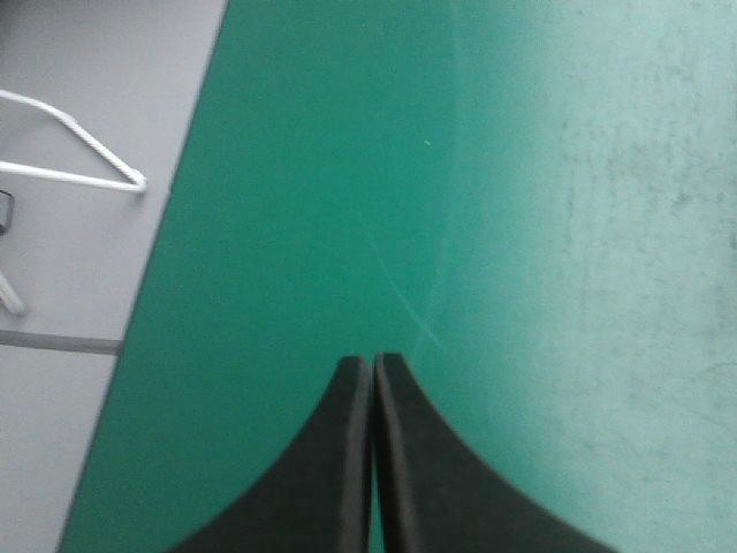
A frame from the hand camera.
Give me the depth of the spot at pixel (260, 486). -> roughly 0.073 meters
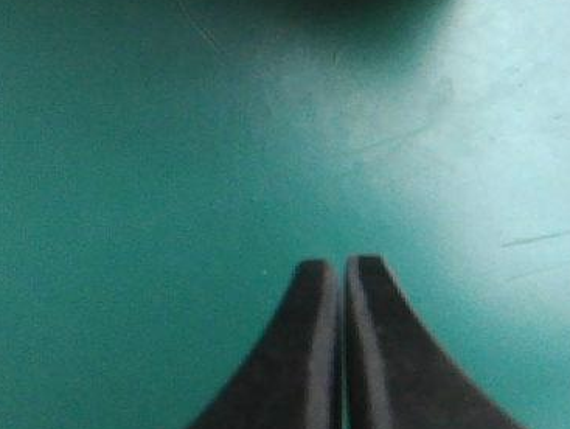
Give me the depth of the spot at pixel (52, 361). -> roughly 0.202 meters
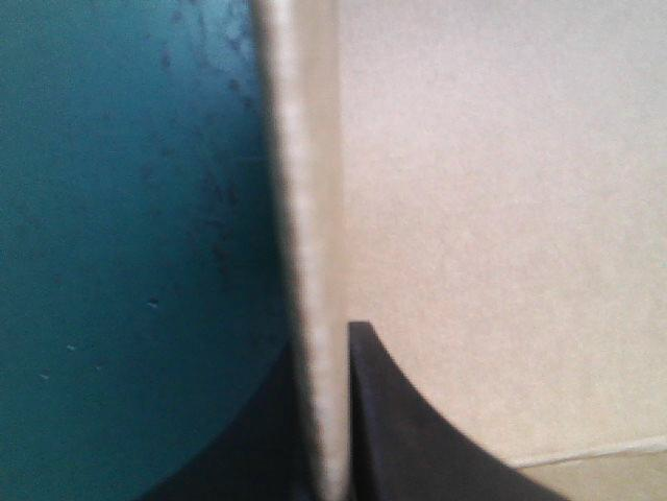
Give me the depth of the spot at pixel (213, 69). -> roughly 0.153 meters
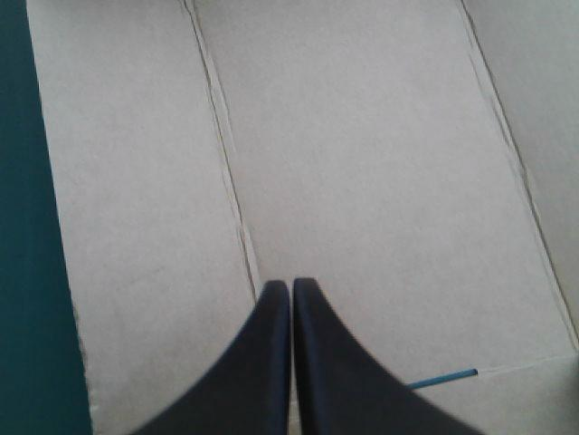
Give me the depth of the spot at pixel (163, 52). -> roughly 0.302 meters
